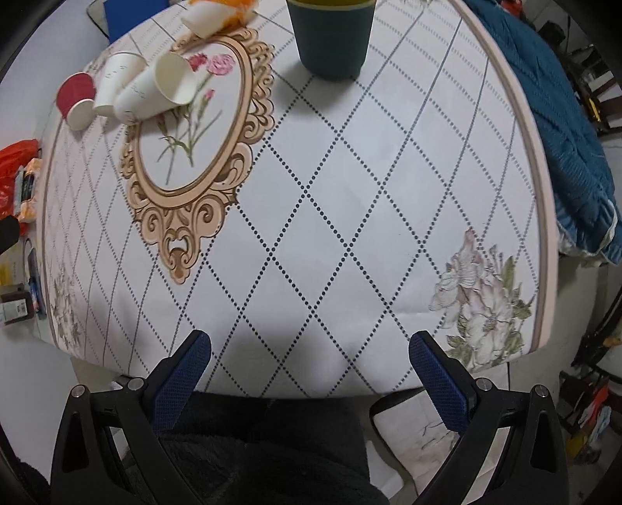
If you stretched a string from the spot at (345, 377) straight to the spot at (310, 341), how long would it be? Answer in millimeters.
51 mm
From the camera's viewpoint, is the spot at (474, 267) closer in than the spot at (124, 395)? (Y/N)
N
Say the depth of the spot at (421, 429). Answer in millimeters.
494 mm
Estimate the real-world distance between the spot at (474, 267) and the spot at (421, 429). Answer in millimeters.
565 mm
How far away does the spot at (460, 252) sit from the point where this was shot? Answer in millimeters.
196 mm
